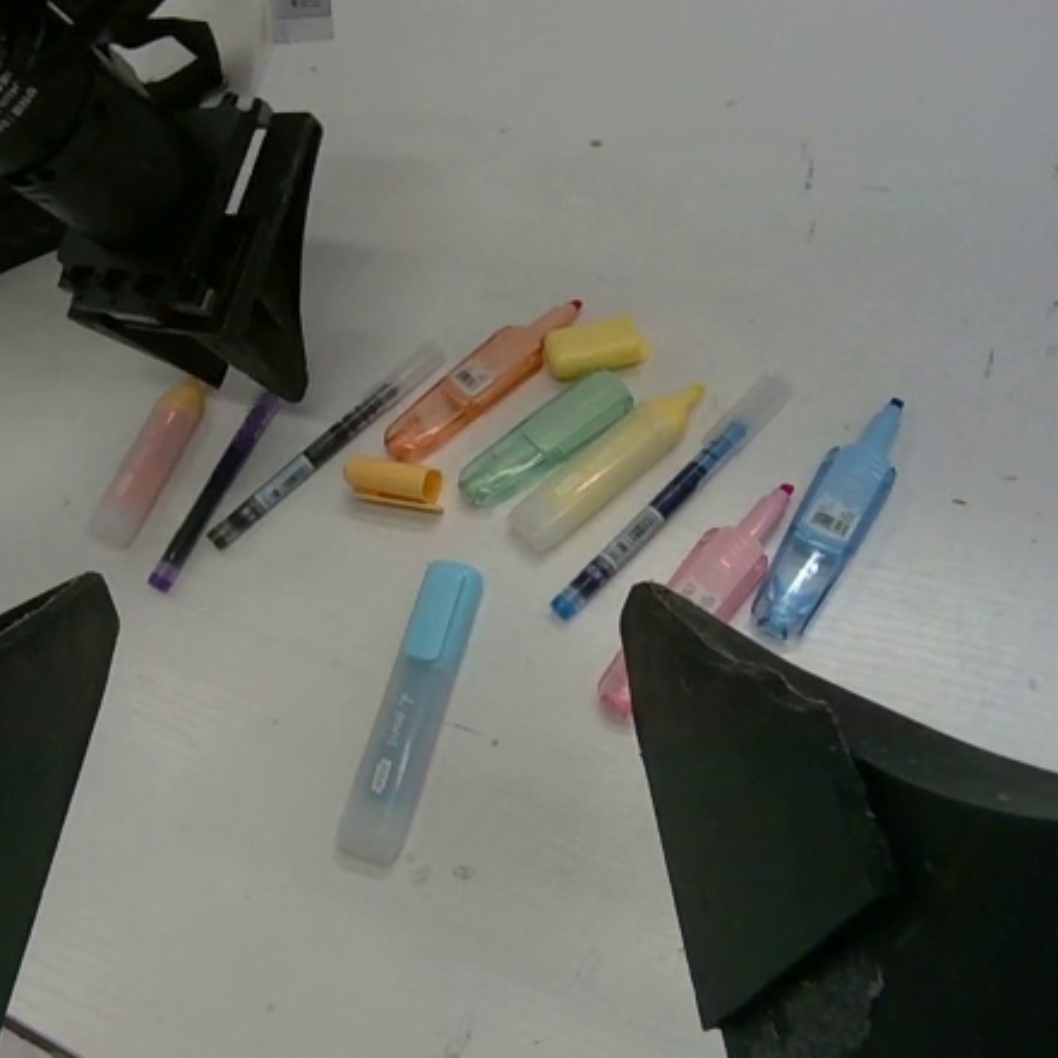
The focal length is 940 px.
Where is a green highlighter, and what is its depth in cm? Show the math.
Location: (593, 404)
Endpoints: (466, 499), (623, 381)
Size in pixels = sqrt((623 - 466)^2 + (499 - 381)^2) = 196 px
True size: about 8.6 cm
Depth = focal length * true size / size in pixels = 940 * 8.6 / 196 = 41.2 cm
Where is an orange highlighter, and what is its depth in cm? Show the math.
Location: (509, 356)
Endpoints: (388, 450), (580, 303)
Size in pixels = sqrt((580 - 388)^2 + (450 - 303)^2) = 242 px
True size: about 11.7 cm
Depth = focal length * true size / size in pixels = 940 * 11.7 / 242 = 45.4 cm
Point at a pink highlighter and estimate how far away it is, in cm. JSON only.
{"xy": [723, 567], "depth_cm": 35.6}
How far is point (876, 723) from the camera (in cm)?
9.0
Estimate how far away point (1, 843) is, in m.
0.110
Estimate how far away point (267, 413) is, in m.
0.462
